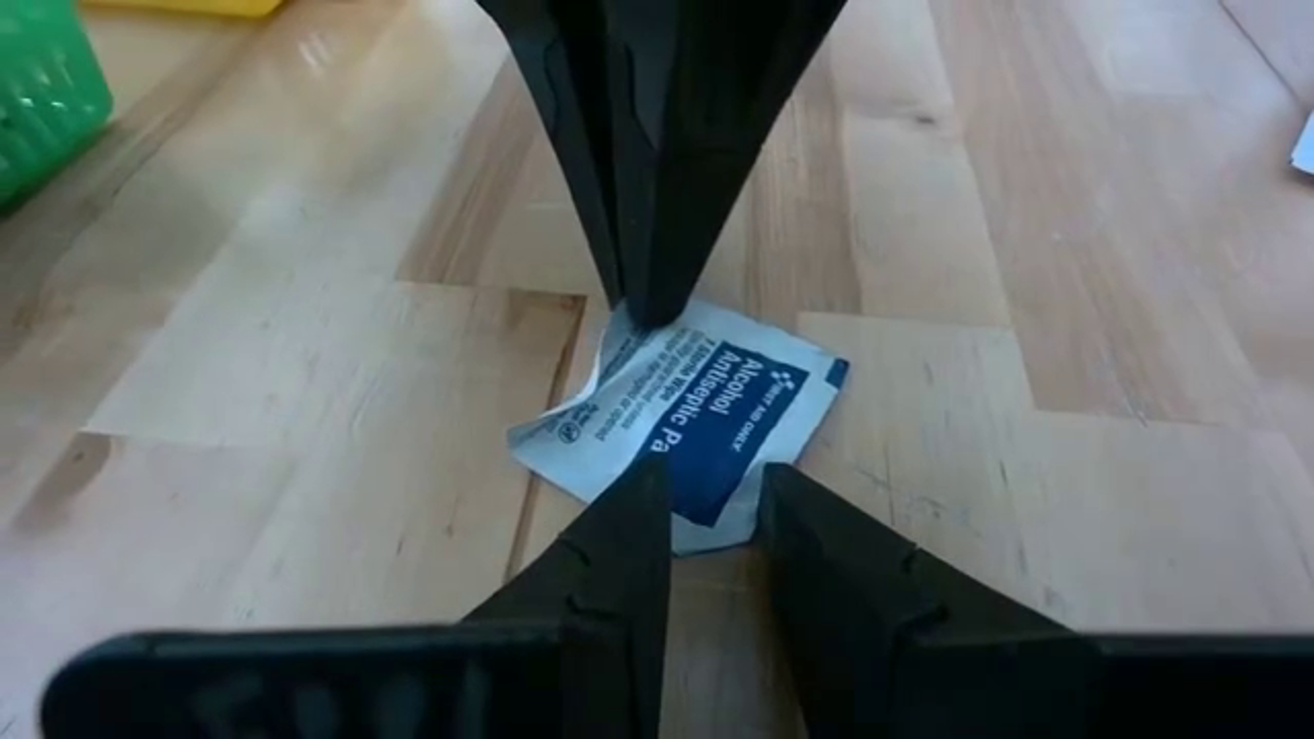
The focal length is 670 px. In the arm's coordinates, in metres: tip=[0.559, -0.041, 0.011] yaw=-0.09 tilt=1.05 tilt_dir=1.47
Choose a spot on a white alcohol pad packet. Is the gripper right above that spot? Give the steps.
White alcohol pad packet: at (688, 401)
Where the gripper would land: (724, 490)
Offset right in the picture: about -0.007 m
Offset up in the picture: about 0.009 m
Picture right, in the arm's axes = (cos(yaw), sin(yaw)) = (cos(-0.09), sin(-0.09)) = (0.996, -0.090)
Picture up, in the arm's axes = (-sin(yaw), cos(yaw)) = (0.090, 0.996)
Move = offset right * picture right + offset up * picture up = -0.007 * (0.996, -0.090) + 0.009 * (0.090, 0.996) = (-0.006, 0.010) m
Target = tip + move = (0.559, -0.041) + (-0.006, 0.010) = (0.553, -0.031) m
Length of the move = sqrt((-0.006)^2 + 0.010^2) = 0.012 m
Lined up (within 0.02 m)? 0.012 < 0.02, so yes
